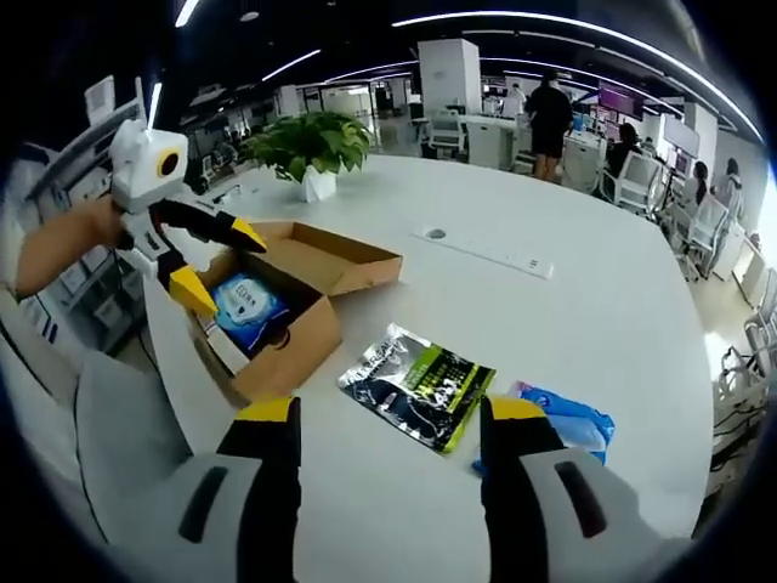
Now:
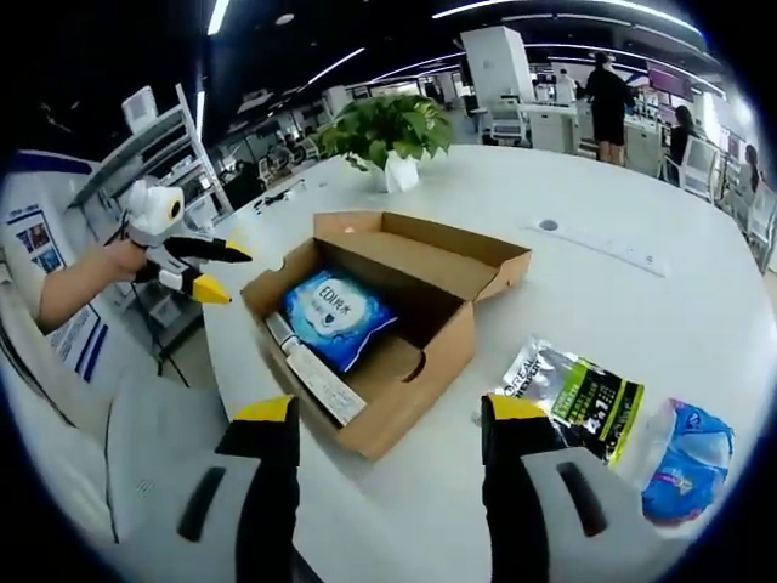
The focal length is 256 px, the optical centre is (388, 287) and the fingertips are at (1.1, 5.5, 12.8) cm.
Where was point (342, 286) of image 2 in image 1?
[252, 284]
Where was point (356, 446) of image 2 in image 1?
[244, 394]
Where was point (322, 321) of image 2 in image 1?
[236, 312]
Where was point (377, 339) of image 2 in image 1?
[273, 326]
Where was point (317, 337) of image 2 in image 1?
[232, 324]
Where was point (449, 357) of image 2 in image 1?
[312, 336]
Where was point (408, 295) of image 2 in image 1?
[296, 292]
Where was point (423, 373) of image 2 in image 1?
[288, 345]
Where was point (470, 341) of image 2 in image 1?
[334, 327]
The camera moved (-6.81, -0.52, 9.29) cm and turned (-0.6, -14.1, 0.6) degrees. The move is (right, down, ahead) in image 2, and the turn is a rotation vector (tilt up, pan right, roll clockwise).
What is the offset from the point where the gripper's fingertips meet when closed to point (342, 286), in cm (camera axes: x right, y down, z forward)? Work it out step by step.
Match in image 1: (252, 284)
Lens distortion: too large to triangulate
Depth by eye: about 36.3 cm
Right of the camera = (x - centre x) * depth / focal length = (342 - 388) * 36.3 / 256 = -6.5 cm
Down from the camera = (y - centre y) * depth / focal length = (286 - 287) * 36.3 / 256 = -0.1 cm
Offset = (right, down, depth) - fingertips = (-6.5, -0.1, 36.3) - (1.1, 5.5, 12.8) = (-7.6, -5.6, 23.5) cm
Is that point where the fingertips would close? no
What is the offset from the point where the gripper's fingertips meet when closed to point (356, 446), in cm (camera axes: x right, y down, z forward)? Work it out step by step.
Match in image 1: (244, 394)
Lens distortion: large, but it has little effect on this depth
With the camera's turn undone = (244, 394) rotated by (0.6, 14.1, -0.6) degrees = (320, 382)
Shift in y = 382 - 446 = -64 px
Pixels from centre = 382 - 287 = 95 px
Depth = (focal length * move down - pixels from centre * move ahead) / shift = (256 * (-0.52) - 95 * 9.29) / (-64) = (-133.12 - 882.55) / (-64) = -1015.67 / (-64) = 15.9 cm
Right of the camera: about -2.4 cm
Down from the camera: about 11.6 cm
Offset = (right, down, depth) - fingertips = (-2.4, 11.6, 15.9) - (1.1, 5.5, 12.8) = (-3.5, 6.1, 3.1) cm
Is that point where the fingertips would close? no
